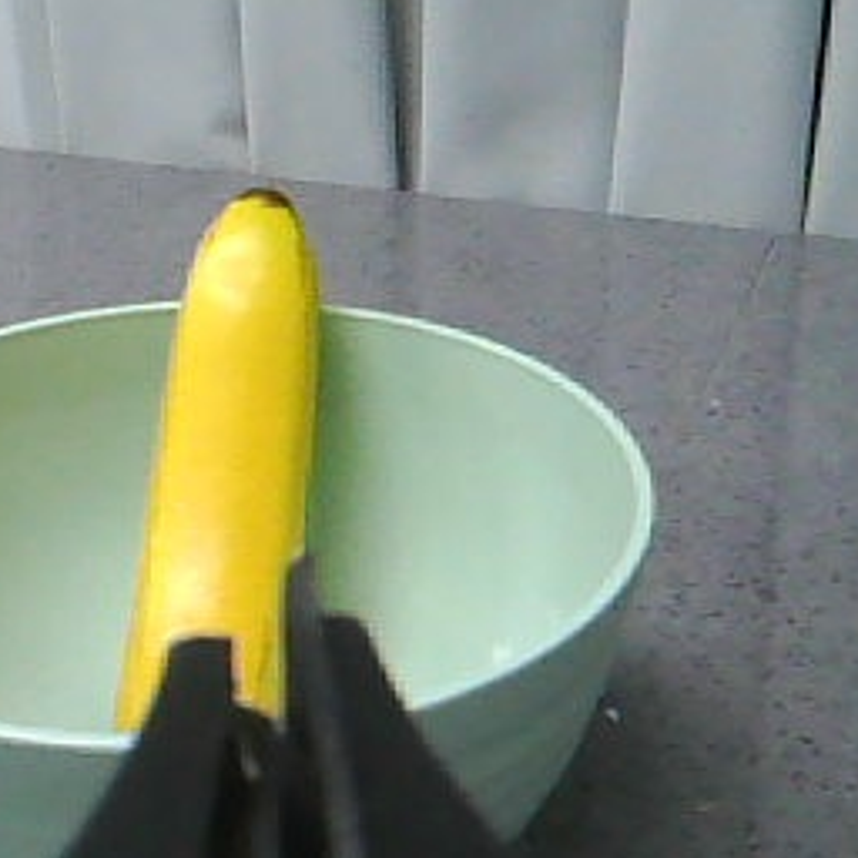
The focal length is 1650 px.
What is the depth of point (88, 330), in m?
0.45
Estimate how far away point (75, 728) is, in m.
0.42
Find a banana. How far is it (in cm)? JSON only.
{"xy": [239, 400], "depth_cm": 40.6}
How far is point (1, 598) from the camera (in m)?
0.44
